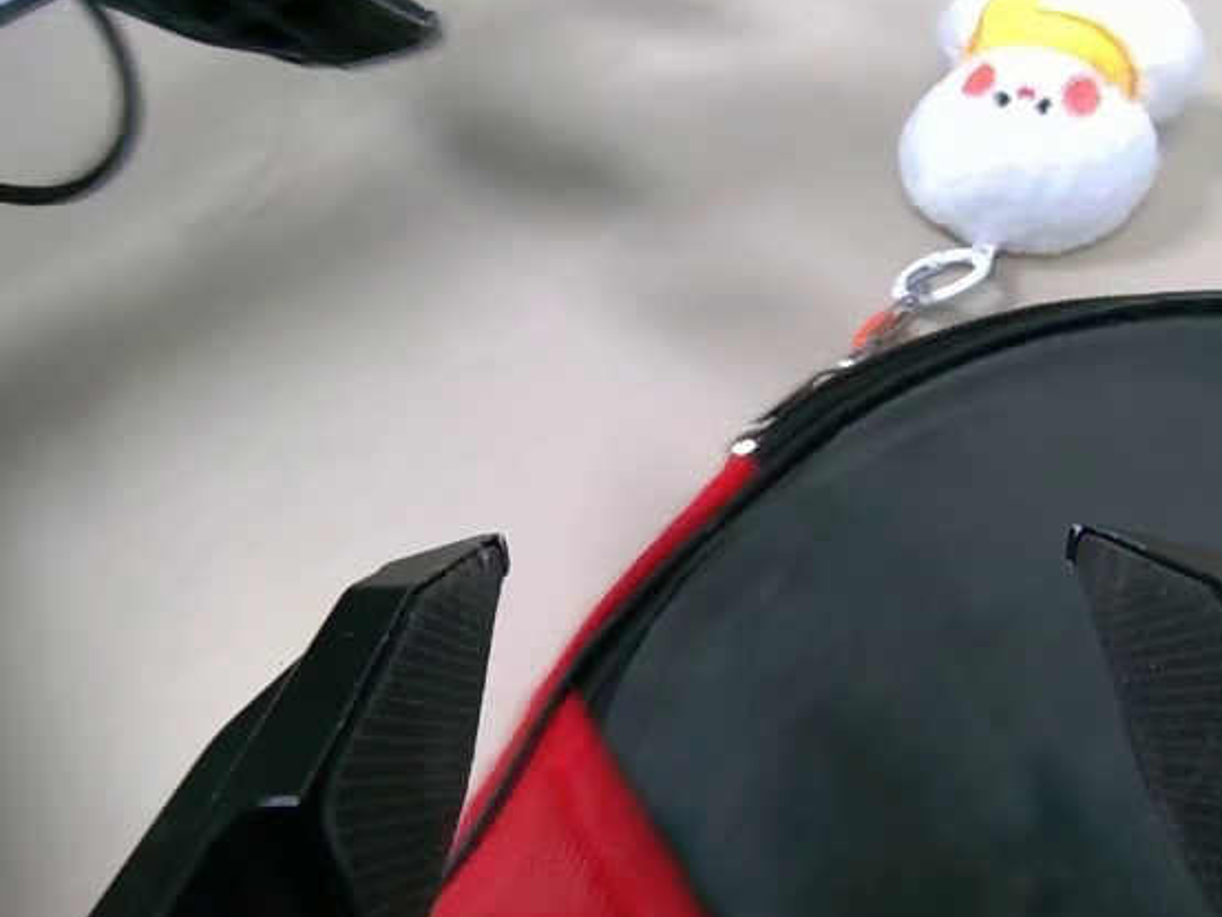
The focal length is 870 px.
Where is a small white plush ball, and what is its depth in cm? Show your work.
Location: (1028, 155)
Edge pixels: (936, 89), (1119, 223)
Apparent size = √((1119 - 936)² + (223 - 89)²) = 227 px
True size ≈ 5.4 cm
Distance = focal length · true size / apparent size = 870 · 5.4 / 227 = 20.7 cm
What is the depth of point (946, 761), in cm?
14.7
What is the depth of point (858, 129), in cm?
24.8
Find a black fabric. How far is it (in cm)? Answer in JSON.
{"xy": [867, 725], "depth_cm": 15.3}
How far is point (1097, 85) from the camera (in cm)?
19.5
